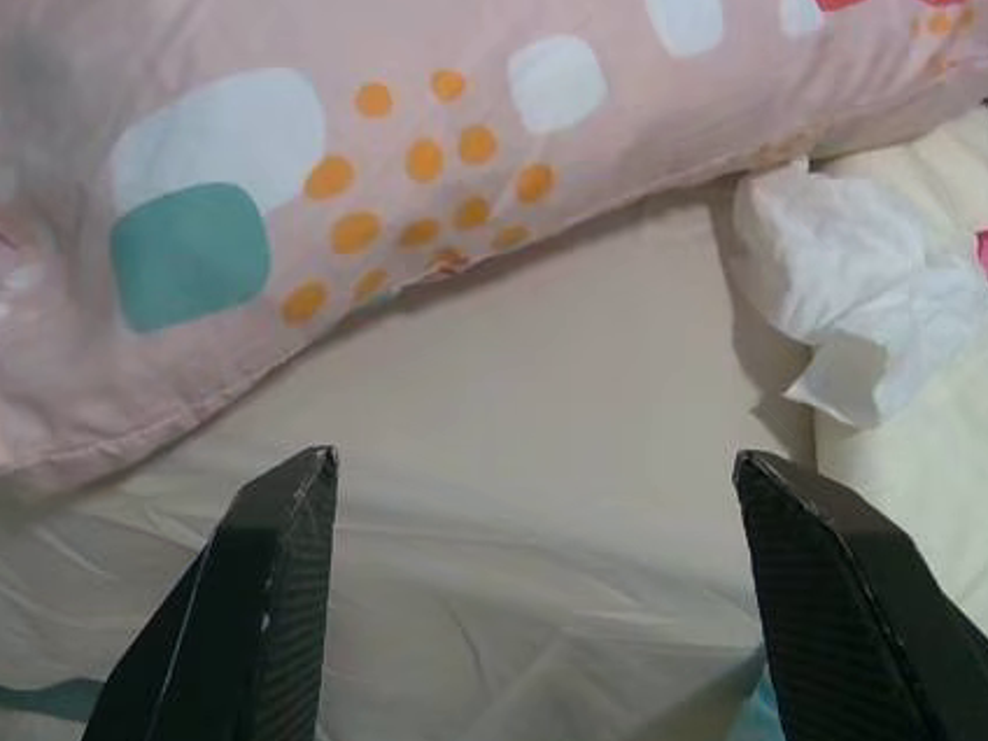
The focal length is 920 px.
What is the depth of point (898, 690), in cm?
7.3
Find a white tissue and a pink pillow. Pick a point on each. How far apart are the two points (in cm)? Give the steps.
White tissue: at (837, 262), depth ≈ 42.3 cm
Pink pillow: at (262, 68), depth ≈ 29.1 cm
Gap in the image plane ≈ 23.9 cm
Depth gap = 42.3 - 29.1 = 13.2 cm
Straight-line distance = √(gap in the image plane² + depth gap²) = √(23.9² + 13.2²) = 27.3 cm
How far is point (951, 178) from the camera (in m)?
0.523
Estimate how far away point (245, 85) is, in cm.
29.0
